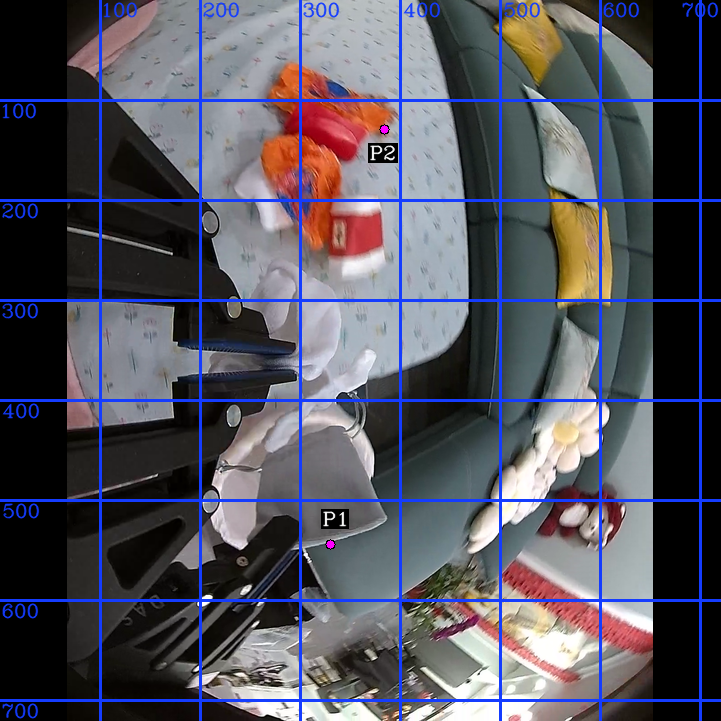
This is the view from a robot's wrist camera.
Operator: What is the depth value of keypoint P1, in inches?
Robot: 22.6 inches
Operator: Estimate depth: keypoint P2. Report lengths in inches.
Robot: 11.0 inches
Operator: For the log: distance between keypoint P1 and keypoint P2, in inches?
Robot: 32.5 inches
